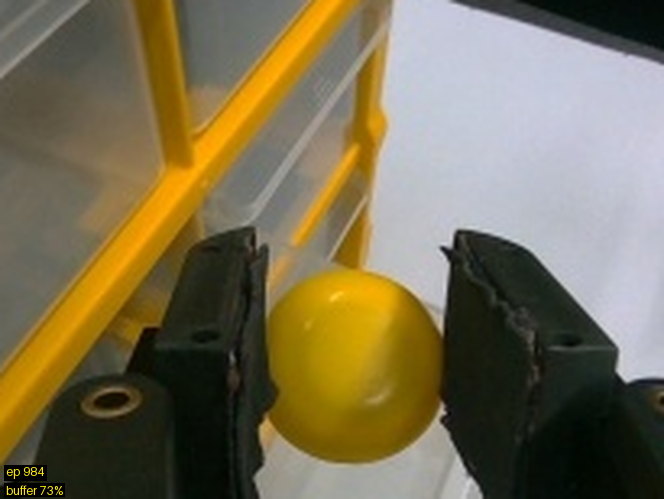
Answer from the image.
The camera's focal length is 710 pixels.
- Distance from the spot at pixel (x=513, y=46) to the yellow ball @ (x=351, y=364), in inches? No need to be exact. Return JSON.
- {"answer_in": 21}
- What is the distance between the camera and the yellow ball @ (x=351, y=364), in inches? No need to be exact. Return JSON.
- {"answer_in": 3}
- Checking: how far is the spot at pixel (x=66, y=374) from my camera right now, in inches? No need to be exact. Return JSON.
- {"answer_in": 6}
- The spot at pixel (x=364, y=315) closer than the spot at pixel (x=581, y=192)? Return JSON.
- {"answer": true}
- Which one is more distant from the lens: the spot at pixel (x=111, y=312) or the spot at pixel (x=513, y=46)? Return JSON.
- {"answer": "spot at pixel (x=513, y=46)"}
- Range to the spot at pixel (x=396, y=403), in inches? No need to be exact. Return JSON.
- {"answer_in": 3}
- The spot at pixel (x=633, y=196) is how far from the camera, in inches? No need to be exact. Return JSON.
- {"answer_in": 19}
